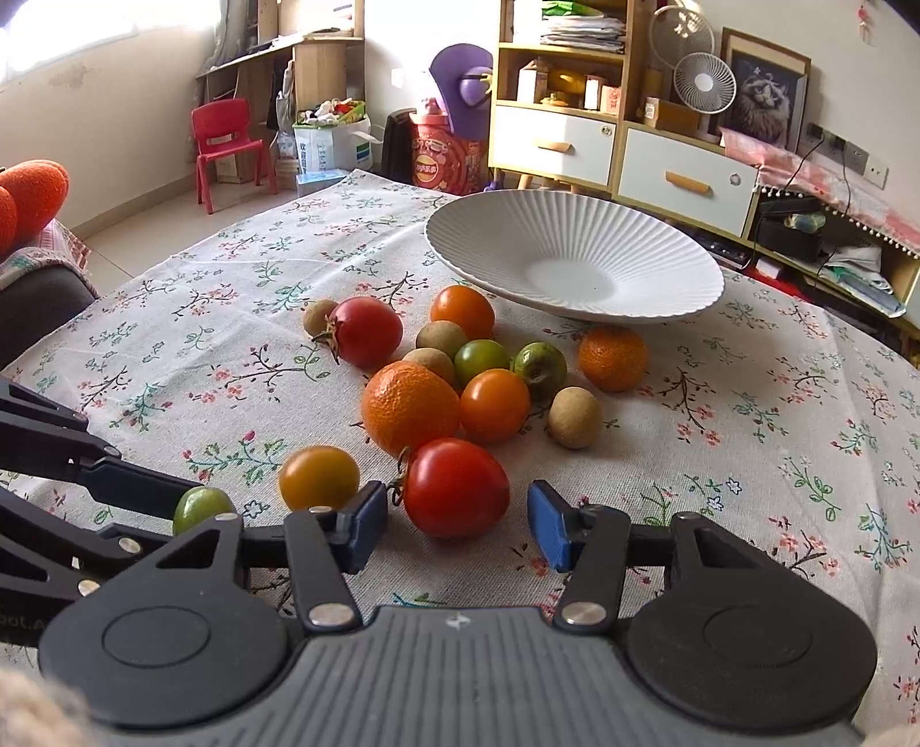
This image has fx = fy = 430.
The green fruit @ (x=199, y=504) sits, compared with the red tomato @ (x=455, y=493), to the left in the photo.
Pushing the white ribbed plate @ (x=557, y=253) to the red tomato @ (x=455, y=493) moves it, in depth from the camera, closer
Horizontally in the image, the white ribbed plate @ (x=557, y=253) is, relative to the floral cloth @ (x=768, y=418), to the left.
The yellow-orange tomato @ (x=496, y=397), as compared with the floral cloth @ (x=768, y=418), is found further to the left in the image.
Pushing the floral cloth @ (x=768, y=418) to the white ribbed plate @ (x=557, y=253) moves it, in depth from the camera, farther
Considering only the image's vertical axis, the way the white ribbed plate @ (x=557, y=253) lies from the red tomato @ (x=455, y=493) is up.
